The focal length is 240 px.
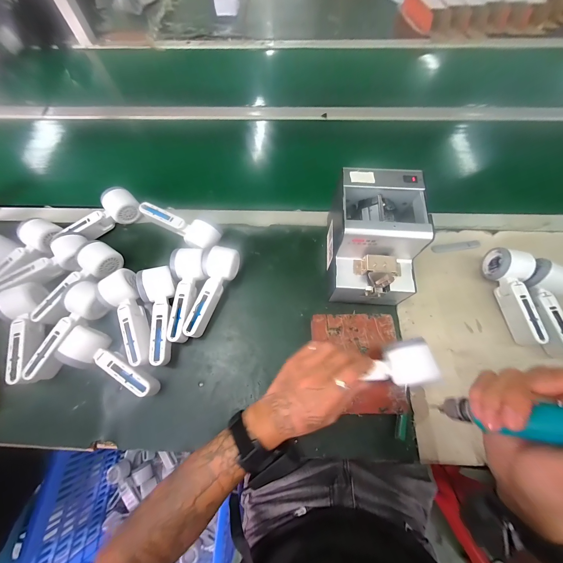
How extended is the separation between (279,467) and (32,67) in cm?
134.4

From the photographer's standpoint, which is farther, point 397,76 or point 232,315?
point 397,76

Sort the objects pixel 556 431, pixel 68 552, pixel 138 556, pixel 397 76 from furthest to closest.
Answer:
pixel 397 76 → pixel 68 552 → pixel 138 556 → pixel 556 431

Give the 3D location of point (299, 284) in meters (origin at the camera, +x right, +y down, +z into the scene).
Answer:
(0.035, 0.005, 0.461)

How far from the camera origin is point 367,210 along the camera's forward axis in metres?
0.379

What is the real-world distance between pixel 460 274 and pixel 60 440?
72.6 centimetres

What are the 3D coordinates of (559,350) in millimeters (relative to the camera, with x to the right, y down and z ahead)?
(438, 109, 384)

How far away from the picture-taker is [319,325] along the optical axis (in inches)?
15.47

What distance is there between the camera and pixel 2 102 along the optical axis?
2.521ft

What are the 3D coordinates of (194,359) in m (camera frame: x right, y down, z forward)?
(-0.149, 0.133, 0.415)

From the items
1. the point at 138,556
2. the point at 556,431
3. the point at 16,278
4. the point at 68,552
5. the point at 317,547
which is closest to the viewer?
the point at 556,431

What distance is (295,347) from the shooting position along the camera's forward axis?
0.416 m

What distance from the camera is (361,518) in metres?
0.399

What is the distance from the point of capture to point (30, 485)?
661 millimetres

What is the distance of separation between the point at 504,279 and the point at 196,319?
53.5 cm

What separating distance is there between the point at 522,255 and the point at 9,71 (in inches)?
56.81

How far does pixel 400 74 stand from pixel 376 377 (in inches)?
72.82

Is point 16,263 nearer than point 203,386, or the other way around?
point 203,386

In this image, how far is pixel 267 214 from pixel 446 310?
383mm

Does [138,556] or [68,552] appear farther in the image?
[68,552]

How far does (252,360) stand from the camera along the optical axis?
16.11 inches

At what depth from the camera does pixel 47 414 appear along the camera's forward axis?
0.377 meters

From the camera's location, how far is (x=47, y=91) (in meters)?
0.838
